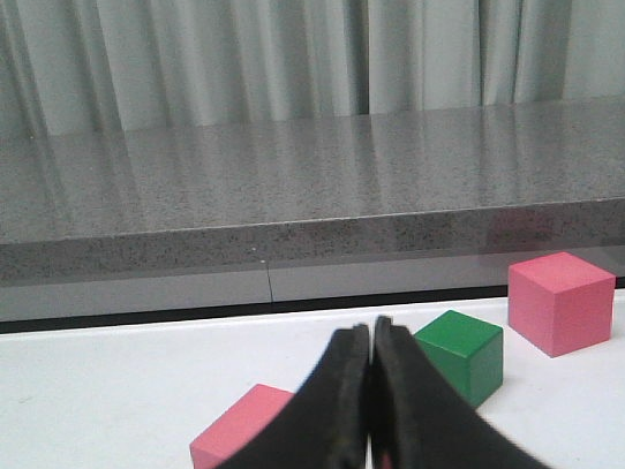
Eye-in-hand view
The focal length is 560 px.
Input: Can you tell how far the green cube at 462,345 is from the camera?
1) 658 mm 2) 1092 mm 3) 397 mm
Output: 3
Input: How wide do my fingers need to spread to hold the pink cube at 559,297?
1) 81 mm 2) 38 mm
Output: 1
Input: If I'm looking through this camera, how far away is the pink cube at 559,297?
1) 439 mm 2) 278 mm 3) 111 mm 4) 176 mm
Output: 1
